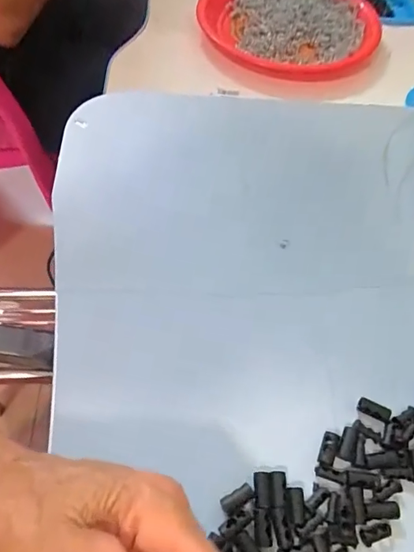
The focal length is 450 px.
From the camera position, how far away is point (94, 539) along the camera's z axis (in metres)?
0.159

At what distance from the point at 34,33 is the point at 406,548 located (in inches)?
38.05

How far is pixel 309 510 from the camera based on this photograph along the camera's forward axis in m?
0.243

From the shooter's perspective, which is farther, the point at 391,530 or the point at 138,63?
the point at 138,63

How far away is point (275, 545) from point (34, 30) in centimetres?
94.0

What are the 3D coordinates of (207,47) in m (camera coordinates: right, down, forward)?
(-0.001, -0.300, 0.599)

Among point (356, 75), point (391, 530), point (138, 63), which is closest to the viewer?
point (391, 530)

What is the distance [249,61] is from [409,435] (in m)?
0.447

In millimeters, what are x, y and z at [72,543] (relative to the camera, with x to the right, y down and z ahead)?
(-47, 93, 155)

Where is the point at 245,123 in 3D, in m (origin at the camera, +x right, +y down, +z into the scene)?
(0.032, -0.131, 0.391)

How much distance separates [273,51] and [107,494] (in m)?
0.557

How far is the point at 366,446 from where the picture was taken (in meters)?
0.263

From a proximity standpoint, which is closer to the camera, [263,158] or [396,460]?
[396,460]

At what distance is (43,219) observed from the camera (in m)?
1.213

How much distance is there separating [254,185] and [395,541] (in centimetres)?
31.5

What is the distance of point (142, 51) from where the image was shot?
700 mm

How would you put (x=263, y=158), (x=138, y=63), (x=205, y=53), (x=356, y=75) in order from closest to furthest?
(x=263, y=158), (x=356, y=75), (x=205, y=53), (x=138, y=63)

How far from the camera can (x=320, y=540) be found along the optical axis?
0.776ft

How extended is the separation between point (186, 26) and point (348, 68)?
0.222 meters

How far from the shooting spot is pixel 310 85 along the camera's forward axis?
1.849ft

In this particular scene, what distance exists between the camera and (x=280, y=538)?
234 millimetres

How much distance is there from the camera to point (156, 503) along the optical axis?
0.554 ft

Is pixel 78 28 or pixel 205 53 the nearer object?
pixel 205 53
